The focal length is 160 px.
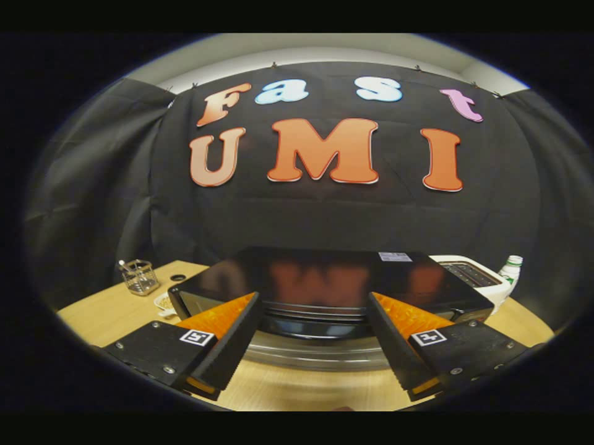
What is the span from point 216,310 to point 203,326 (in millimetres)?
23

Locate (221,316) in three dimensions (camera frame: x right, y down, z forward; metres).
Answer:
(-0.059, 0.068, 0.096)

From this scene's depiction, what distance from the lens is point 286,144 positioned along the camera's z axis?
54.1 cm

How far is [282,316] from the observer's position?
13.5cm

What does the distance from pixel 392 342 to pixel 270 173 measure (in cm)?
58.9

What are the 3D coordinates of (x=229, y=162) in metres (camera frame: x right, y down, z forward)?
(-0.269, -0.238, 0.567)

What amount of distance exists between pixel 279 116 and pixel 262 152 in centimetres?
16.1

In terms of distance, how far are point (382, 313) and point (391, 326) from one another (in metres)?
0.018

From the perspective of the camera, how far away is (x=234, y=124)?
53.6 cm

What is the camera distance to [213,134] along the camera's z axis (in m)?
0.544

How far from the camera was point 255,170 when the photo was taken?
0.573 meters

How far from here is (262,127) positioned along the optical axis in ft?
1.749

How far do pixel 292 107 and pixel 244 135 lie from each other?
21.1cm

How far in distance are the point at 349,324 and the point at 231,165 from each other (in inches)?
24.77

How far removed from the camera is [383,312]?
94 mm

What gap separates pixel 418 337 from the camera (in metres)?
0.053

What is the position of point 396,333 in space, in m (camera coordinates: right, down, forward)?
(0.059, 0.067, 0.066)

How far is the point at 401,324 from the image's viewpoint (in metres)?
0.075
